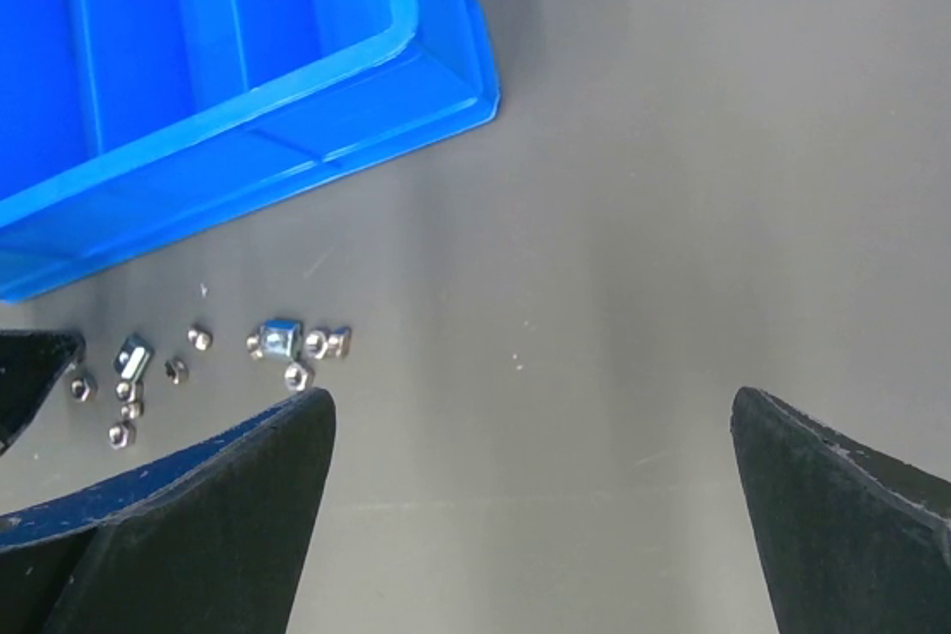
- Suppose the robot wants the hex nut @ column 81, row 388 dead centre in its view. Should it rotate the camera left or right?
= left
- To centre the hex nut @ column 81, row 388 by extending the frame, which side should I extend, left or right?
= left
